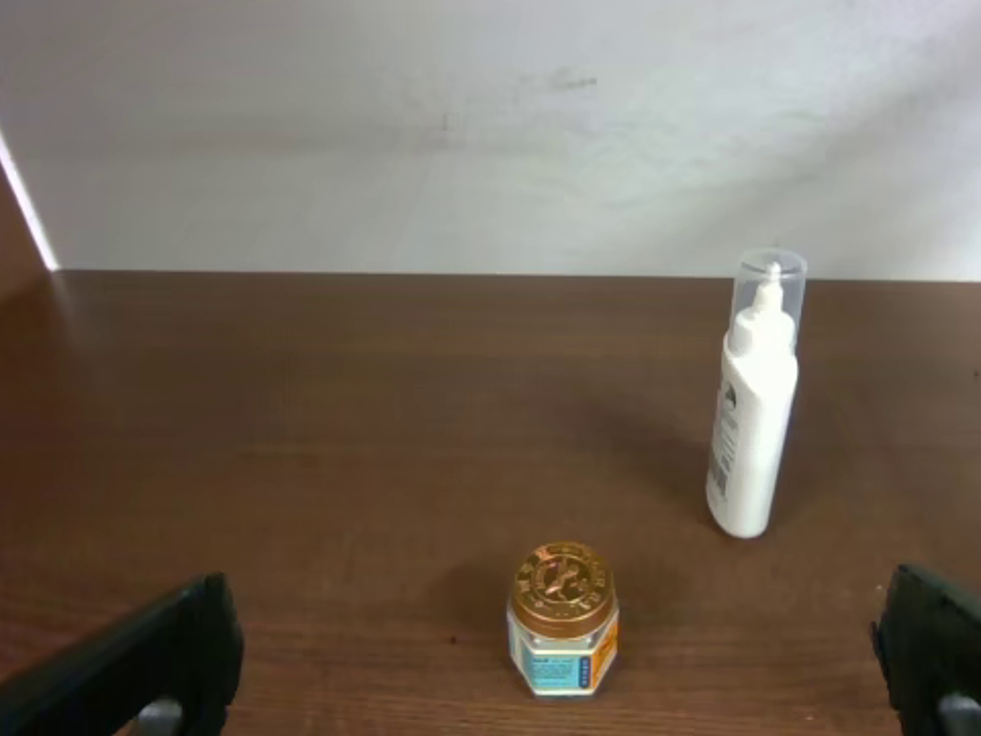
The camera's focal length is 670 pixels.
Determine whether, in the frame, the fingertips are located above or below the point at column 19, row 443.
below
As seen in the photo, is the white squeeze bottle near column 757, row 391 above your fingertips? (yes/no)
yes
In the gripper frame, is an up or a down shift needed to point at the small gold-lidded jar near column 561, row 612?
down
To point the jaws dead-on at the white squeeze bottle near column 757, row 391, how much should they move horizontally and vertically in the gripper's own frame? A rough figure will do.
8 cm to the right and 7 cm down
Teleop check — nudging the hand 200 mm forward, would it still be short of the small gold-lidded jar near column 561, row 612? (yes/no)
no
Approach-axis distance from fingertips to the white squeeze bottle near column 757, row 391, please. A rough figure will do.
about 19 cm
